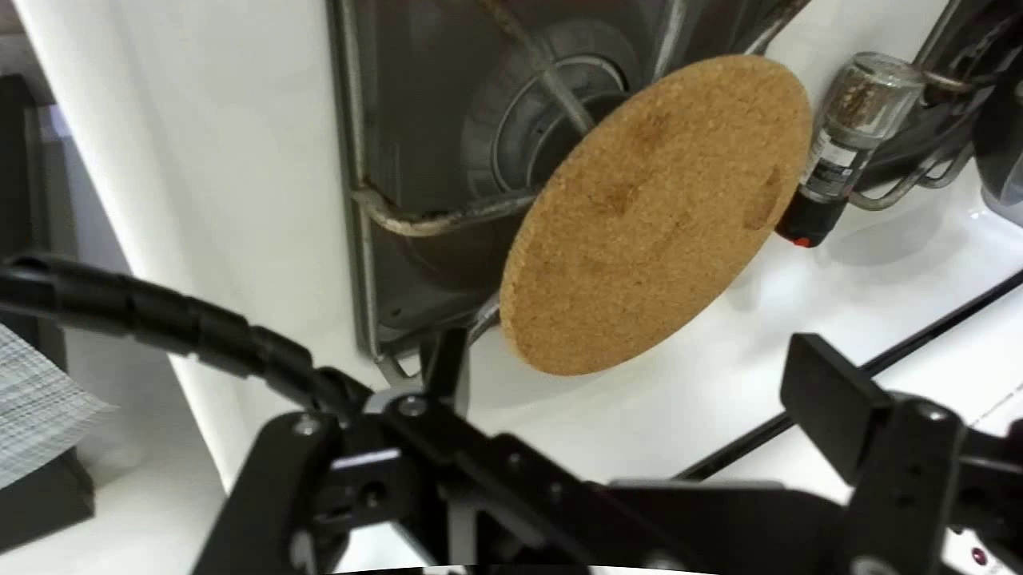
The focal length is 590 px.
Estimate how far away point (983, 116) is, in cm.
41.5
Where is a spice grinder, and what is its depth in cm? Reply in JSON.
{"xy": [851, 140], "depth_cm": 34.9}
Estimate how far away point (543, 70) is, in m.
0.191
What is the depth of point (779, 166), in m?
0.291
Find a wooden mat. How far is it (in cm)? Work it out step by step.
Position in the image: (660, 224)
Edges: (520, 357), (788, 70)
Apparent size = sqrt((788 - 520)^2 + (357 - 70)^2) = 393 px
Physical size: about 17.0 cm
Distance from the camera = focal length * physical size / apparent size = 590 * 17.0 / 393 = 25.5 cm
